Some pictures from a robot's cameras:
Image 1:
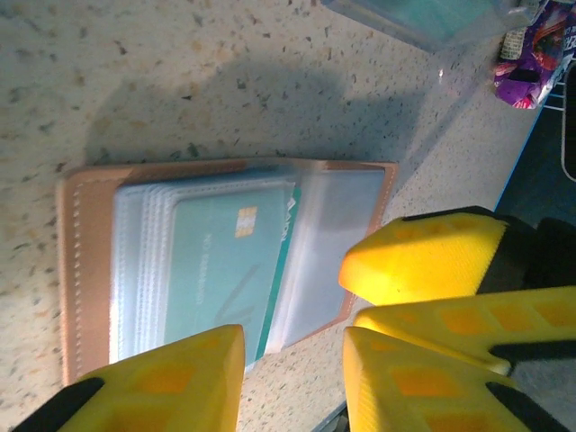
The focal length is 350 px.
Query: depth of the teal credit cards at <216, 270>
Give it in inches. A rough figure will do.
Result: Its depth is about 5 inches.
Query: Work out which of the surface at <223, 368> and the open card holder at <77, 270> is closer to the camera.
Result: The surface at <223, 368> is closer to the camera.
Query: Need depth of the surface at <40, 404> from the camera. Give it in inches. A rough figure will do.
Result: Its depth is about 4 inches.
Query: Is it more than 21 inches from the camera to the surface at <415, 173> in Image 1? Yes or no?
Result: no
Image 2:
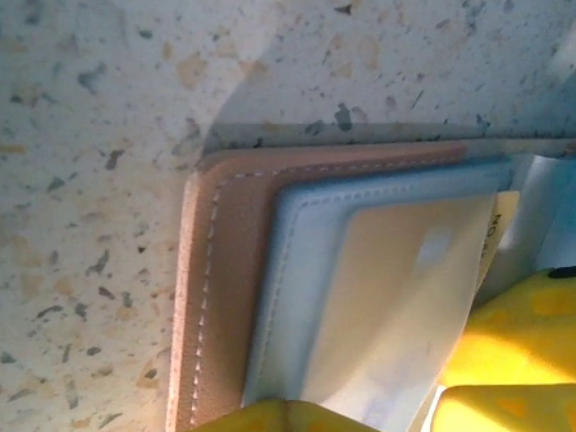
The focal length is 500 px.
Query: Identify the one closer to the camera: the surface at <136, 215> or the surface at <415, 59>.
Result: The surface at <136, 215> is nearer.
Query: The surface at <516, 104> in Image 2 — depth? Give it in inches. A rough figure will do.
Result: Depth: 4 inches.
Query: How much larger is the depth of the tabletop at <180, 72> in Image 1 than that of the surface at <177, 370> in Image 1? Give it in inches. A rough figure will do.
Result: About 1 inch further away.
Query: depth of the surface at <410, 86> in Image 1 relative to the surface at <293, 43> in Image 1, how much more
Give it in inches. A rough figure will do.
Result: Depth difference is 3 inches.
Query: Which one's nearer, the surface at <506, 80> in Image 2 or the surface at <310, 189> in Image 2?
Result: The closer one is the surface at <310, 189> in Image 2.
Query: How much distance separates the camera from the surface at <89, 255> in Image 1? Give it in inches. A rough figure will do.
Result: 4 inches or so.
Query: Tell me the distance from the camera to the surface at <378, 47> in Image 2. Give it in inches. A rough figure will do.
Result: 3 inches from the camera.
